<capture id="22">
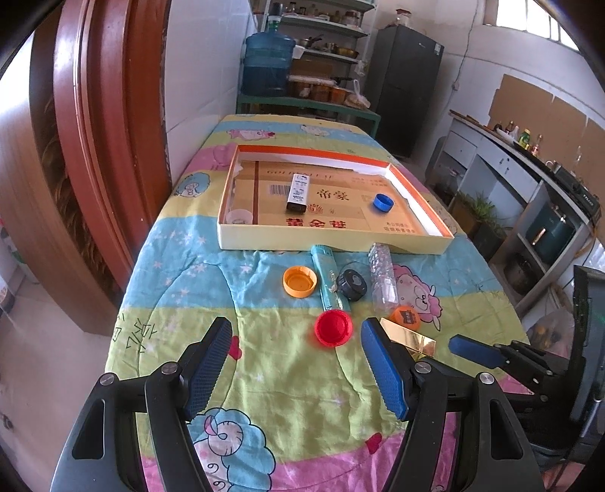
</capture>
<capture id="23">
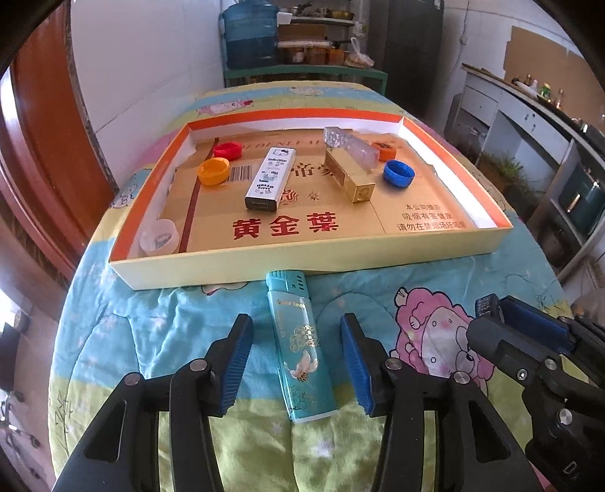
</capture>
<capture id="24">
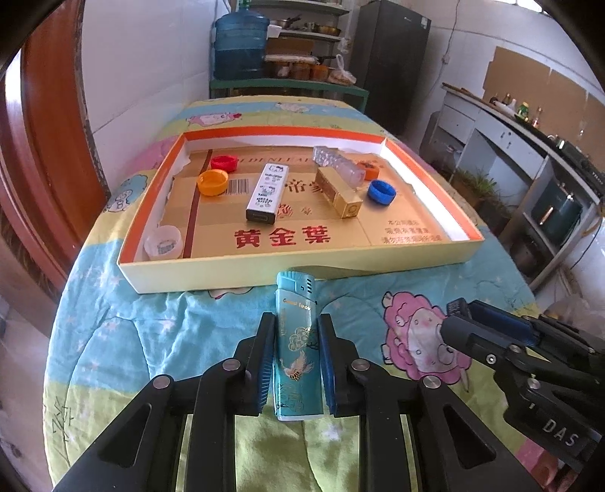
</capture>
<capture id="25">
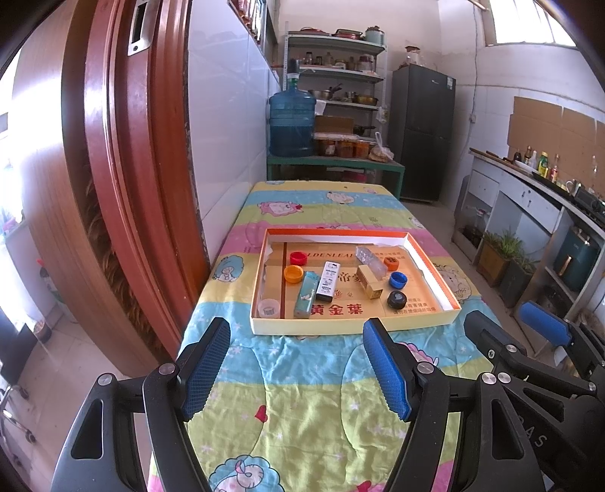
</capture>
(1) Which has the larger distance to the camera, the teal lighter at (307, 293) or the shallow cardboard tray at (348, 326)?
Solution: teal lighter
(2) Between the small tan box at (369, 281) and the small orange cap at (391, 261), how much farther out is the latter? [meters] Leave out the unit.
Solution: 0.05
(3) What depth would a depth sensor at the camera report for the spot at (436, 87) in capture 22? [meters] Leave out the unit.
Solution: 1.64
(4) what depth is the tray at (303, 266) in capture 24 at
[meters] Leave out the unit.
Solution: 0.14
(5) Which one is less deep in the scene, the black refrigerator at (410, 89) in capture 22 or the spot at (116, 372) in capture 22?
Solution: spot at (116, 372) in capture 22
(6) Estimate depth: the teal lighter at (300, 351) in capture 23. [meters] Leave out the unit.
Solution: 0.11
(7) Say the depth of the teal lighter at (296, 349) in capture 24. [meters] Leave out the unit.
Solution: 0.11
